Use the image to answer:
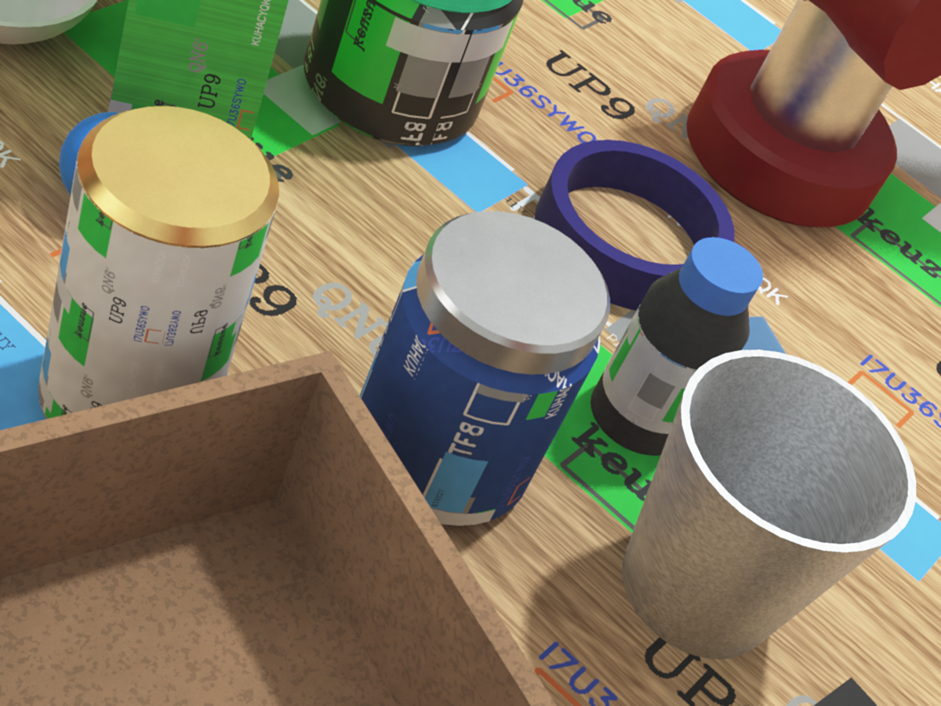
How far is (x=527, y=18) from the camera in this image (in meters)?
0.860

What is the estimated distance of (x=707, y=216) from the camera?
760 mm

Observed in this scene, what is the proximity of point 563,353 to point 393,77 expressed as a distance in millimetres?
226

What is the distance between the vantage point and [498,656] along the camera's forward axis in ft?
1.587

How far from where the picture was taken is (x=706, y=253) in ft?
2.026

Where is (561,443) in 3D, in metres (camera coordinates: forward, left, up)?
(0.656, -0.037, -0.037)

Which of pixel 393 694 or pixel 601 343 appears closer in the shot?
pixel 393 694

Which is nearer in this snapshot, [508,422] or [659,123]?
[508,422]

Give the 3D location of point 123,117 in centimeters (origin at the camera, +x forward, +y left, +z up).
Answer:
(52.3, 11.5, 7.8)

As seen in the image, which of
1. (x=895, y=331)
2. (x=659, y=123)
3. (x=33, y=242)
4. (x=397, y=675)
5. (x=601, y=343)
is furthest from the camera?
(x=659, y=123)

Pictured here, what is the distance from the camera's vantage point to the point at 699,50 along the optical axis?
2.925 ft

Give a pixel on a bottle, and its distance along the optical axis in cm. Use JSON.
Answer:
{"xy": [675, 342], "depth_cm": 62.1}

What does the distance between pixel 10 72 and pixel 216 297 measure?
0.243m

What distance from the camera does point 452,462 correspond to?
57.4 centimetres

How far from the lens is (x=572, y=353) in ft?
1.790

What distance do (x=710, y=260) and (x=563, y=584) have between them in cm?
13.7

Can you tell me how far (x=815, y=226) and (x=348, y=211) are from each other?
0.248 m

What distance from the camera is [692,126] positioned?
821 millimetres
